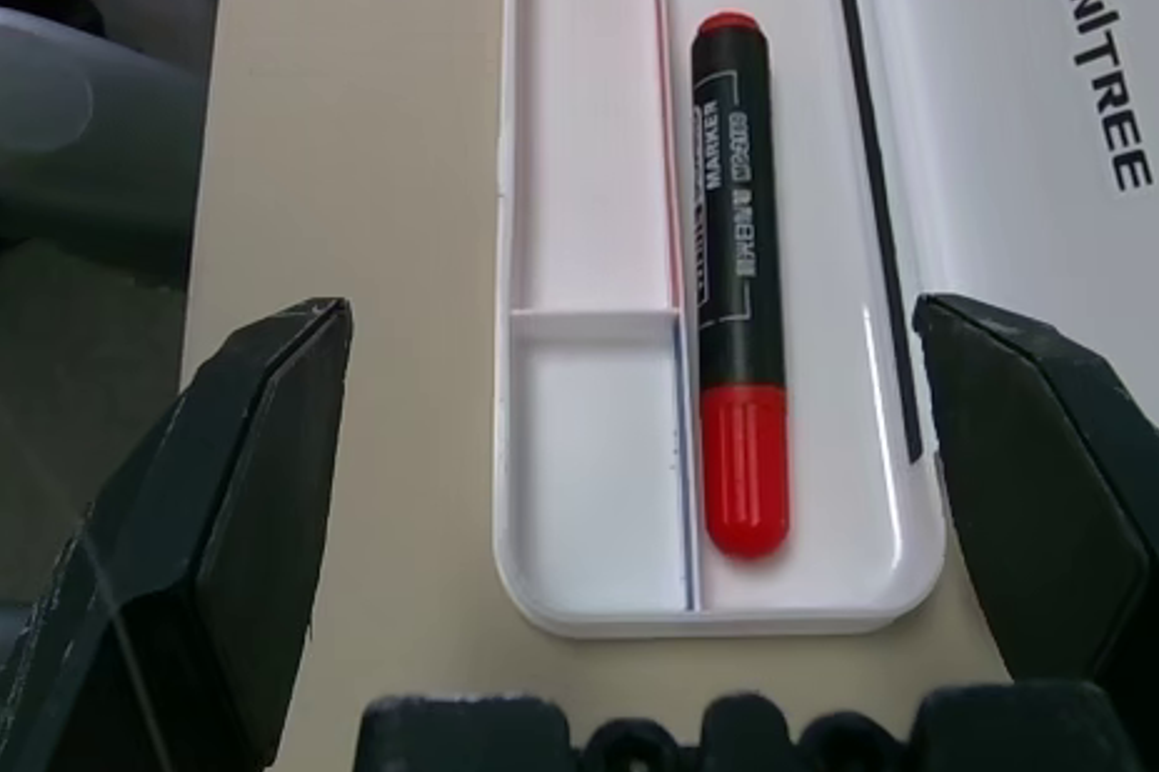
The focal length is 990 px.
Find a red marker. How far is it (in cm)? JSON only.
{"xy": [738, 328], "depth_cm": 20.2}
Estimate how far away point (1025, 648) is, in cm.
9.1
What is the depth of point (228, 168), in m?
0.23
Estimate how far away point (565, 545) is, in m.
0.20
